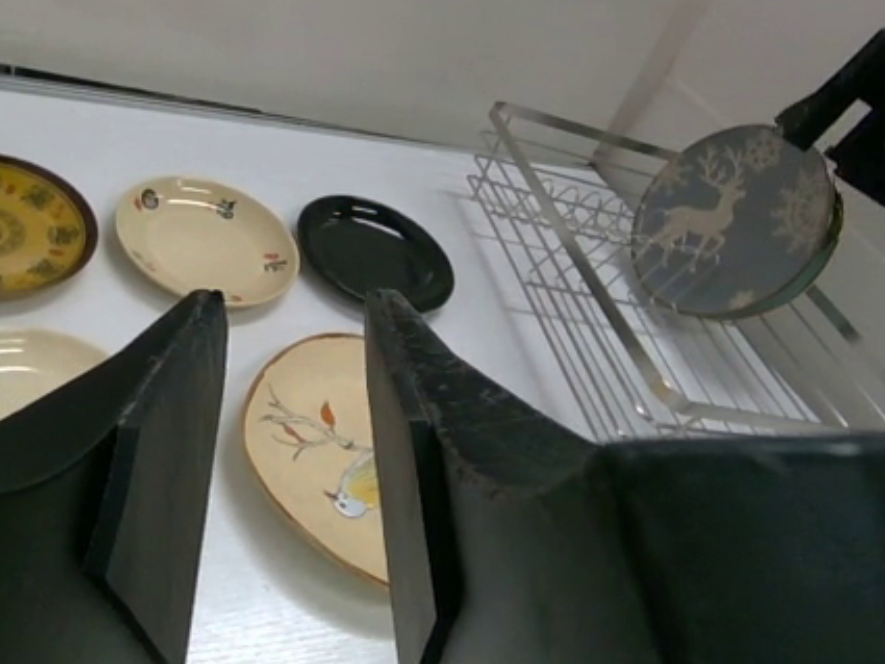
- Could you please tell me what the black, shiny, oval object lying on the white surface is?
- It is a black plate.
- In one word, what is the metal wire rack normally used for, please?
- Drying
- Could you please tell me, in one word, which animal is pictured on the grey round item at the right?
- Deer
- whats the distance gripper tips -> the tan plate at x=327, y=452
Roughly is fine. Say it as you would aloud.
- Forty-one centimetres.
